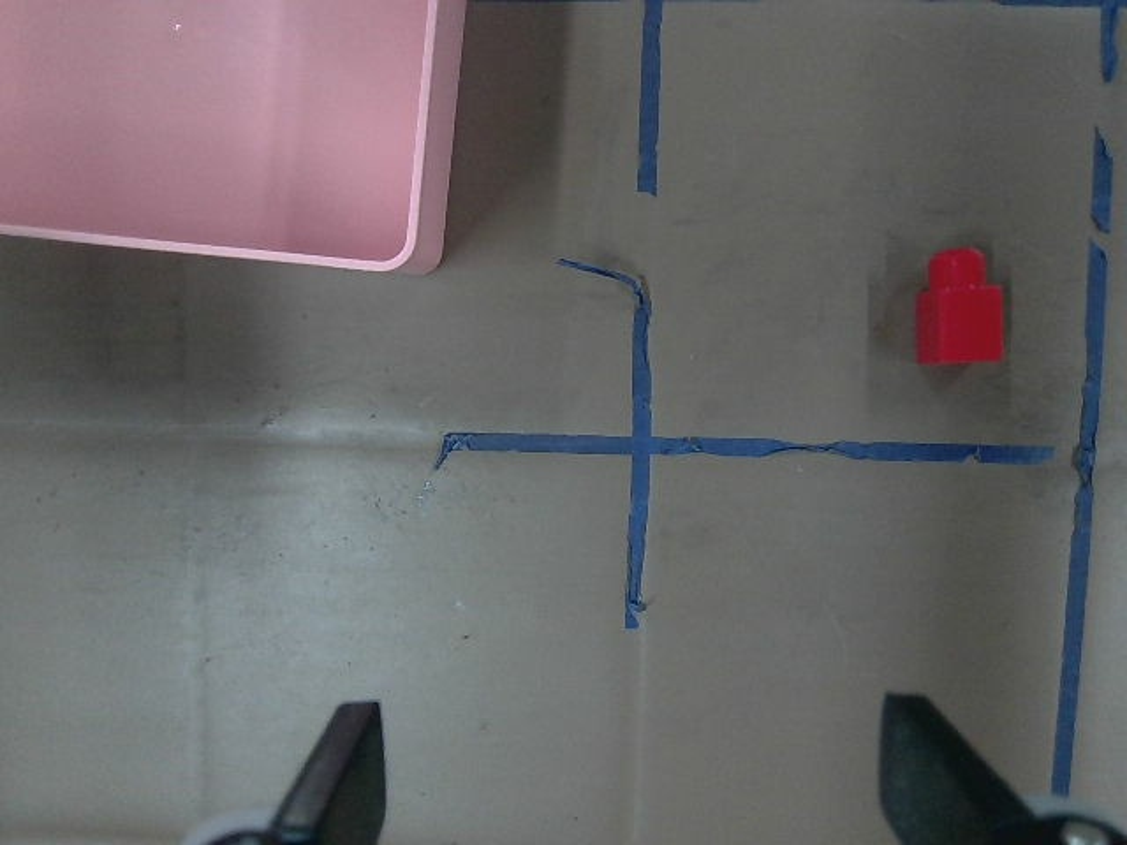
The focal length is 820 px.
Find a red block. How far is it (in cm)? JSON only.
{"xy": [960, 312], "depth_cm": 40.4}
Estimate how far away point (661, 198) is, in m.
0.44
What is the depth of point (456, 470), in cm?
45.1
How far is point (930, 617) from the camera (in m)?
0.45
